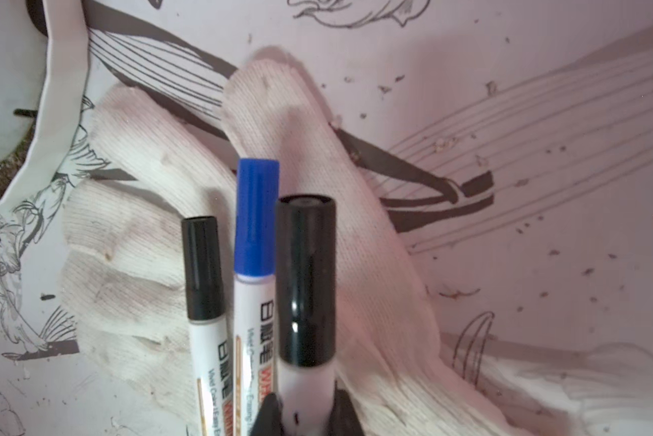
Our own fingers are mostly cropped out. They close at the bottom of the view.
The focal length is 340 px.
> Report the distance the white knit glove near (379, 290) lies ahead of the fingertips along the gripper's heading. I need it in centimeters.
2.7 centimeters ahead.
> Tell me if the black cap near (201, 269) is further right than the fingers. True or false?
False
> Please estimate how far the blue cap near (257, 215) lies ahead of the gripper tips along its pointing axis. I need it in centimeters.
Around 3.2 centimeters forward.
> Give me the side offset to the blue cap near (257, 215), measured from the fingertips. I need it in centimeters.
1.5 centimeters left or so.
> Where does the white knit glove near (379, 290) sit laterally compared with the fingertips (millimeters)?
For the white knit glove near (379, 290): 24 millimeters right.
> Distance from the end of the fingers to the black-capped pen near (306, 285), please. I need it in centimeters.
Estimated at 4.4 centimeters.
